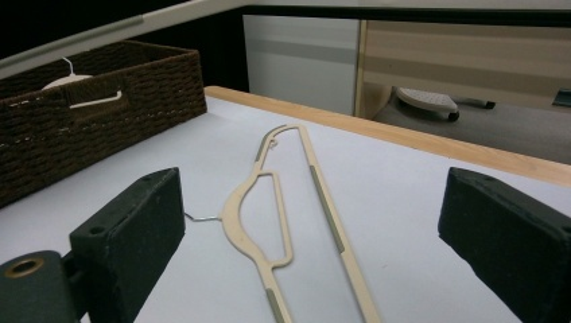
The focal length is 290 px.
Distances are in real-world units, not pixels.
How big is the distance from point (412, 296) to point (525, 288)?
0.205 metres

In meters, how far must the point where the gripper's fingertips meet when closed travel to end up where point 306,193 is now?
0.252

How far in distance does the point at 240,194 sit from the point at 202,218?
54mm

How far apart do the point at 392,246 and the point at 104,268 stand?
0.274 meters

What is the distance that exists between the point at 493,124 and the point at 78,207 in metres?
2.046

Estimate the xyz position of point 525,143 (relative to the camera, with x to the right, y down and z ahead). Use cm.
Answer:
(127.6, -9.5, 153.7)

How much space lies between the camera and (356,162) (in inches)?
16.25

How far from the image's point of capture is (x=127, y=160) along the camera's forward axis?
0.449m

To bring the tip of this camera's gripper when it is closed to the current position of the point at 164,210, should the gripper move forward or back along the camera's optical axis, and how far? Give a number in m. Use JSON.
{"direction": "back", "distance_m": 0.027}

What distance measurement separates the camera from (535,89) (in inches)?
45.26

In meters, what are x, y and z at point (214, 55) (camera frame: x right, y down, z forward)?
(-0.353, -0.531, 1.471)

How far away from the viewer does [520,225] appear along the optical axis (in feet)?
0.212

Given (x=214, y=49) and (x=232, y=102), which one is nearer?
(x=232, y=102)

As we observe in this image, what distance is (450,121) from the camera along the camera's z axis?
1.779 metres

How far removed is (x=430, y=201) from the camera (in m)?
0.337

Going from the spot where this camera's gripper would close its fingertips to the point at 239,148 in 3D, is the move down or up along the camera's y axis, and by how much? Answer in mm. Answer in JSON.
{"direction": "up", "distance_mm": 26}

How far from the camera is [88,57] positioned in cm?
61.2

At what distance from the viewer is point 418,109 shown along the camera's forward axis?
1.944 meters

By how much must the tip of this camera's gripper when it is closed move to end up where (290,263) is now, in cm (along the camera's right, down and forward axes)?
(-0.4, 9.1, 16.6)

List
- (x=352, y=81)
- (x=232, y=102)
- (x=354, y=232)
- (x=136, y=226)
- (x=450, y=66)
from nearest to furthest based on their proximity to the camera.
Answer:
1. (x=136, y=226)
2. (x=354, y=232)
3. (x=232, y=102)
4. (x=450, y=66)
5. (x=352, y=81)

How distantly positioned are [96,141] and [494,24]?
3.500 feet

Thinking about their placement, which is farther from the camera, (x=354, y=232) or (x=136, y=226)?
(x=354, y=232)

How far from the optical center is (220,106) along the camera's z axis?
0.609m

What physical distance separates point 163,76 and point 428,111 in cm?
184.8

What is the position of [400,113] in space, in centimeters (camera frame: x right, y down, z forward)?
(75.8, -31.1, 191.2)

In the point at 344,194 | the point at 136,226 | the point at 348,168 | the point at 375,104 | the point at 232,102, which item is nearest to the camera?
the point at 136,226

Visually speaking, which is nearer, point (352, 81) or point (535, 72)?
point (535, 72)
